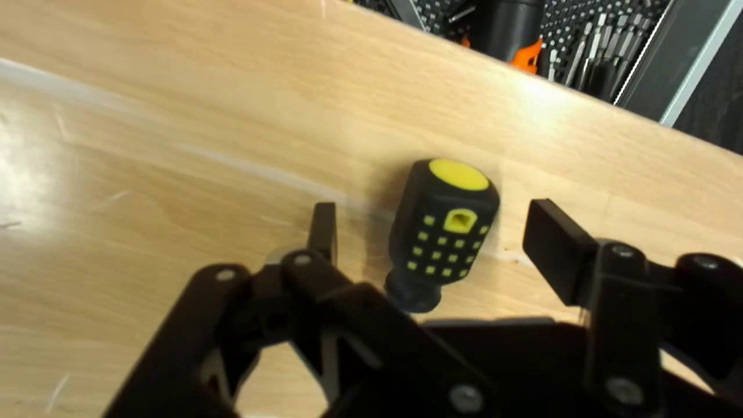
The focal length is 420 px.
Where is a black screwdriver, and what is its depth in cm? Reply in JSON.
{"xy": [441, 250], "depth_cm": 15.5}
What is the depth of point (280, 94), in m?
0.156
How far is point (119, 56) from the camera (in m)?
0.146
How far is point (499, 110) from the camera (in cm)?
16.5
